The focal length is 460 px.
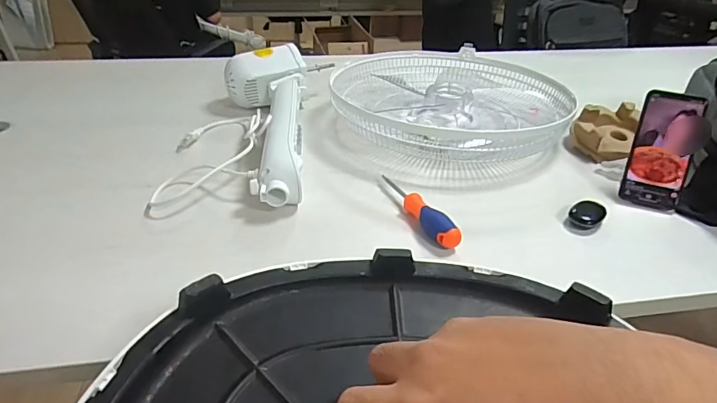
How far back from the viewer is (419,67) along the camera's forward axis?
1.040 meters

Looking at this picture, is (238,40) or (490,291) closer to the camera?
(490,291)

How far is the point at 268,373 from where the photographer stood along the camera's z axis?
0.314 meters

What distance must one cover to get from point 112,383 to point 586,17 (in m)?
1.545

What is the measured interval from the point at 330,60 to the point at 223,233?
552 millimetres

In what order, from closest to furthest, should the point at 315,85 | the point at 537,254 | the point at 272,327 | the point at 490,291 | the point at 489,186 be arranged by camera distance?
the point at 272,327
the point at 490,291
the point at 537,254
the point at 489,186
the point at 315,85

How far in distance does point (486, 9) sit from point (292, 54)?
4.966ft

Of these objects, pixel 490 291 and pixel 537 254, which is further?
pixel 537 254

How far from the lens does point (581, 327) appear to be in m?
0.193

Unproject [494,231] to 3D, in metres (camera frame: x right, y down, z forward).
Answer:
(0.192, 0.042, 0.650)

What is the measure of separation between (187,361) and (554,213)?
1.747 ft

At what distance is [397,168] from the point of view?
77.2 cm

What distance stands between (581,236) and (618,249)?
1.81 inches

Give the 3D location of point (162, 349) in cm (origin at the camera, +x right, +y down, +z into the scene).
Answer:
(-13.1, 9.8, 30.7)

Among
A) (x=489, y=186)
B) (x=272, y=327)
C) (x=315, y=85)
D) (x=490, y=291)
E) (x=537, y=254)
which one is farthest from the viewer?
(x=315, y=85)

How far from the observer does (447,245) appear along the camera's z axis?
22.48 inches

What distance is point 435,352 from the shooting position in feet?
0.693

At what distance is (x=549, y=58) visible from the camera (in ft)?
4.444

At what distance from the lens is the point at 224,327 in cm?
33.7

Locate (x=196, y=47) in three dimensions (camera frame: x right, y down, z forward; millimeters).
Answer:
(-732, -692, 2077)

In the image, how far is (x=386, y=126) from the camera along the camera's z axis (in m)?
0.833

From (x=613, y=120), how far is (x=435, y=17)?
1541 mm
